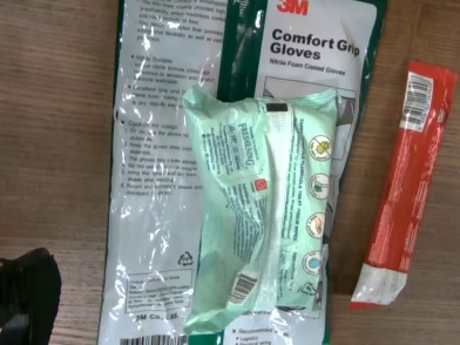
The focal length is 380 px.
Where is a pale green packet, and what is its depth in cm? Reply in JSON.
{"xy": [259, 137], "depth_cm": 18.0}
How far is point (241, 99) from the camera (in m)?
0.200
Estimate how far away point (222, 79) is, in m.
0.197
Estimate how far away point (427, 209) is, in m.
0.239
